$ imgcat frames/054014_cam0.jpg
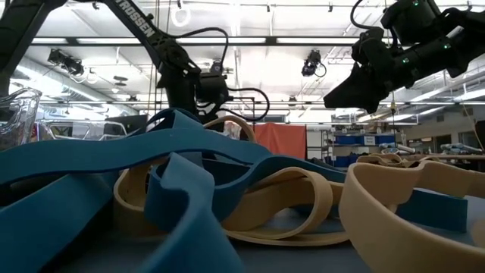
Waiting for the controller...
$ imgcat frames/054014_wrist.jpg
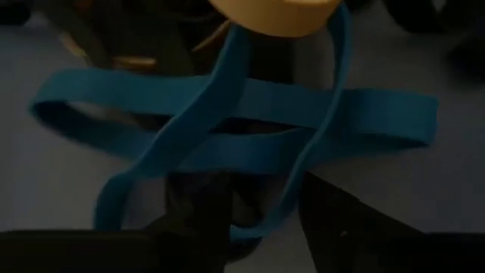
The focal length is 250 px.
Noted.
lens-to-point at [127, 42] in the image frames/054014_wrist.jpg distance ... 3.8 in
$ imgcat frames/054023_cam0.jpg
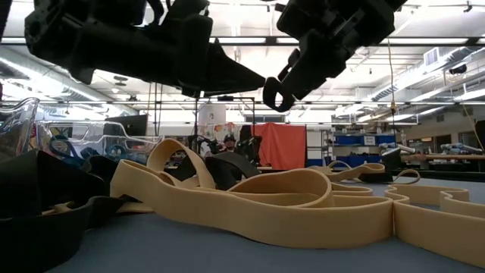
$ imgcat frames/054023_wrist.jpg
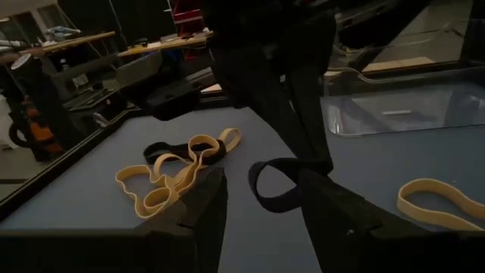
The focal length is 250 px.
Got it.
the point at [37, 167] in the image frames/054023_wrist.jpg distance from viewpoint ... 91.2 in
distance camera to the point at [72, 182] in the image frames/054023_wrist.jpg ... 15.7 in
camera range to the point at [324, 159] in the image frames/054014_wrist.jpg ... 3.8 in
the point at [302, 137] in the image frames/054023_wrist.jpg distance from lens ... 5.0 in
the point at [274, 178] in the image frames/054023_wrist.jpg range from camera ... 12.3 in
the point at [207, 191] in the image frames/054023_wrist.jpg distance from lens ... 3.2 in
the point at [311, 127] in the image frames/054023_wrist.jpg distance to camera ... 4.9 in
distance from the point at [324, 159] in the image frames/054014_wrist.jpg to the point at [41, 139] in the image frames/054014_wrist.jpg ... 5.6 in
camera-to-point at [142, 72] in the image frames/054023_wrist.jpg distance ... 5.3 in
